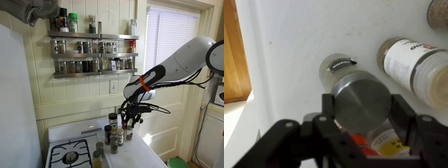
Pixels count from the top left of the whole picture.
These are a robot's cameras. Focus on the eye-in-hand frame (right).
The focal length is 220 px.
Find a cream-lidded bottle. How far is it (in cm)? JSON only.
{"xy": [447, 80], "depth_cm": 16.3}
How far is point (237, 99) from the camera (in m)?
1.268
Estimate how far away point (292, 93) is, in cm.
26.4
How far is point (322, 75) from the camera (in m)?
0.231
